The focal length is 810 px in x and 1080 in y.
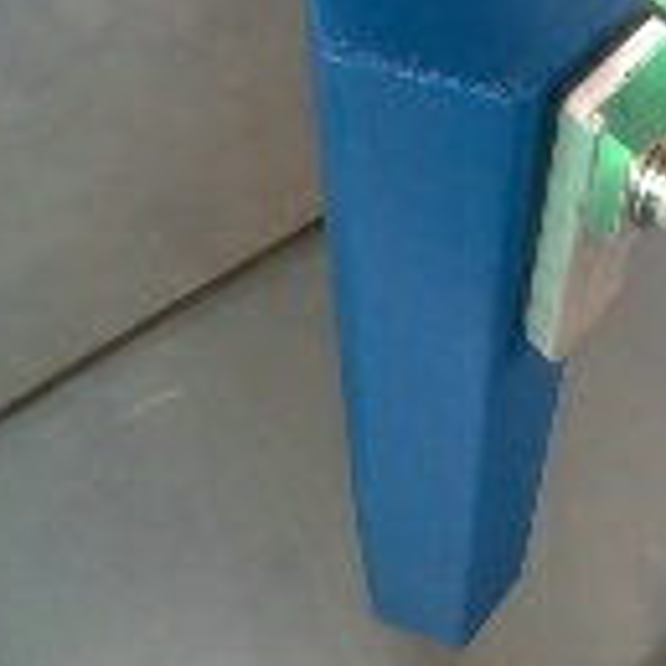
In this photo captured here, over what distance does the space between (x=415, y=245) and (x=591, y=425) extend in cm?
22.2

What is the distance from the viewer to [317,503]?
0.33m

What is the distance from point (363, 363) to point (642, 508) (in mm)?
199

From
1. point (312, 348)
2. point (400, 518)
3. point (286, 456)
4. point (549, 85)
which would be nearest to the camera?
point (549, 85)

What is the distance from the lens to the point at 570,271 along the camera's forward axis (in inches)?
5.01

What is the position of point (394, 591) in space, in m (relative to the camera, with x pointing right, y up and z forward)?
(0.017, -0.051, 0.213)

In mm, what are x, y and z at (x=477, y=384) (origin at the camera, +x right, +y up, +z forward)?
(28, -7, 153)

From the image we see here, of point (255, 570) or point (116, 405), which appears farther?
point (116, 405)

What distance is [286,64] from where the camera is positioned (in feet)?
1.23

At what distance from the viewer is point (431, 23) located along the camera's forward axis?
12.1cm

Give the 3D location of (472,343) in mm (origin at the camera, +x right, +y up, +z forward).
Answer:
(26, -1, 148)

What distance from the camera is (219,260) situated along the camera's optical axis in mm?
376

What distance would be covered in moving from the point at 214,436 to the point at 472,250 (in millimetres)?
228

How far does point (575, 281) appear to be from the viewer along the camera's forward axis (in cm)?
12.9

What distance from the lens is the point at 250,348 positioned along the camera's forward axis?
365mm

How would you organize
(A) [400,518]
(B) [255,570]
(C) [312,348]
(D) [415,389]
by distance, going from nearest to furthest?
(D) [415,389] < (A) [400,518] < (B) [255,570] < (C) [312,348]

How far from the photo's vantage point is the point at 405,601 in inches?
8.43

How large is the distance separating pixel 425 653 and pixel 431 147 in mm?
208

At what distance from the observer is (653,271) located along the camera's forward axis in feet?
1.21

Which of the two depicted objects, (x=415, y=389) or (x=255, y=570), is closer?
(x=415, y=389)

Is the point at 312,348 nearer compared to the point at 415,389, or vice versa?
the point at 415,389

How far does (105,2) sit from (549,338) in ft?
0.88
